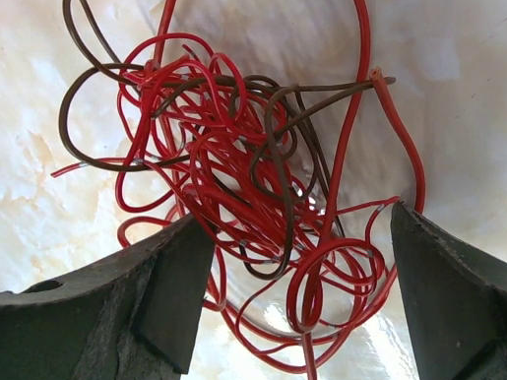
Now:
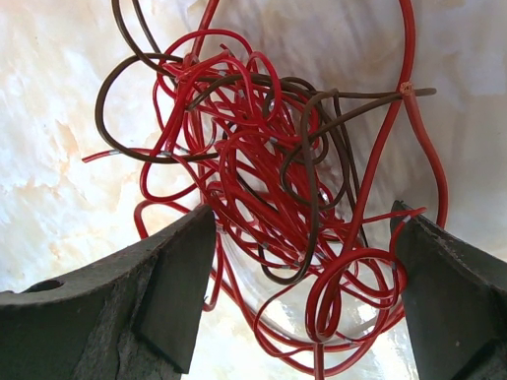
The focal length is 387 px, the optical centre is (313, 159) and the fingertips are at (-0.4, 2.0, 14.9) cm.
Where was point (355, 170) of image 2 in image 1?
[325, 161]
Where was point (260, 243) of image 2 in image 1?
[238, 241]
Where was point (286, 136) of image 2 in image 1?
[255, 133]
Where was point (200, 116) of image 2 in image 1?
[168, 122]
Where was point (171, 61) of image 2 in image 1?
[132, 70]
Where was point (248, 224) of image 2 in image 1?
[227, 223]
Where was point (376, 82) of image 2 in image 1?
[339, 74]
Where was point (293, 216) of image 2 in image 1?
[270, 211]
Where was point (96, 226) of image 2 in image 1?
[77, 236]
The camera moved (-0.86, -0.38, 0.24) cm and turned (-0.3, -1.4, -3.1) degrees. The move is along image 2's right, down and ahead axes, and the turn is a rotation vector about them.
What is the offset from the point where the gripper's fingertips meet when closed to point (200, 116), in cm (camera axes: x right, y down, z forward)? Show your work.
Match in image 1: (168, 122)
Lens distortion: small
With the camera's turn undone = (168, 122) rotated by (0.3, 1.4, 3.1) degrees = (181, 113)
Parallax in x = 181 - 200 = -19 px
Pixels from centre = 181 - 313 = -132 px
Depth = (focal length * move right - pixels from centre * move ahead) / parallax = (387 * (-0.86) - (-132) * 0.24) / (-19) = (-332.82 - (-31.68)) / (-19) = -301.14 / (-19) = 15.8 cm
Right of the camera = (x - centre x) * depth / focal length = (200 - 313) * 15.8 / 387 = -4.6 cm
Down from the camera = (y - centre y) * depth / focal length = (116 - 159) * 15.8 / 387 = -1.8 cm
Offset = (right, down, depth) - fingertips = (-4.6, -1.8, 15.8) - (-0.4, 2.0, 14.9) = (-4.2, -3.8, 0.9) cm
Is that point where the fingertips would close? no
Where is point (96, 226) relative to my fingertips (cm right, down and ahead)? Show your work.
Match in image 1: (77, 236)
Lens distortion: small, but the parallax is too slight for a reliable depth
Depth by eye: about 24.7 cm
Right of the camera: about -14.0 cm
Down from the camera: about 4.3 cm
Offset = (right, down, depth) - fingertips = (-14.0, 4.3, 24.7) - (-0.4, 2.0, 14.9) = (-13.6, 2.3, 9.8) cm
Is that point where the fingertips would close? no
